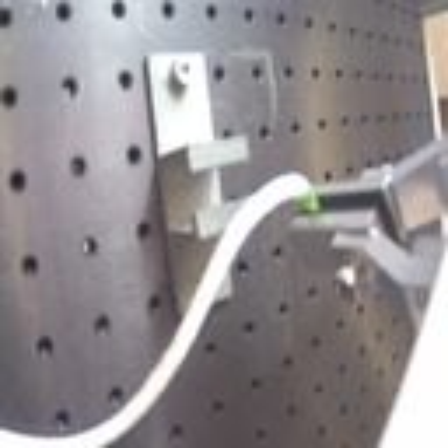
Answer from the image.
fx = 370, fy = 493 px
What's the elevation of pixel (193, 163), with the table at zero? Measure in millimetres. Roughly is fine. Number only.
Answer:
28
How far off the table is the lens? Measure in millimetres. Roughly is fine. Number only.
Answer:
143
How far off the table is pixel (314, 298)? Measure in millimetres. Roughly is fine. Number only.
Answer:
0
